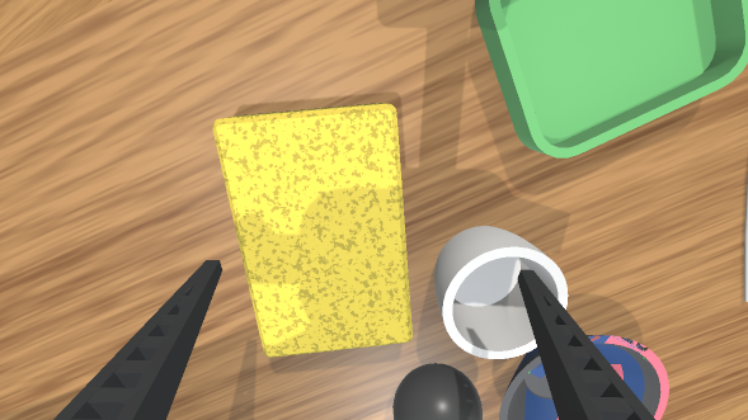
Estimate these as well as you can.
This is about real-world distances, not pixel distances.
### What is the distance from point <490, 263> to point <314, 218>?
0.086 m.

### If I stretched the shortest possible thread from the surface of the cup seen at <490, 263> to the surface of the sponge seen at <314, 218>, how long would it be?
0.012 m.

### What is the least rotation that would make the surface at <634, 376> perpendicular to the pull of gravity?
56 deg.

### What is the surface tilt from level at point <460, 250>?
87 deg.

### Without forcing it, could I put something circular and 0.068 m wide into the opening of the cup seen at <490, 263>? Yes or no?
No.

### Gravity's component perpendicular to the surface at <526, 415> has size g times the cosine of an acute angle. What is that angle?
54 deg.

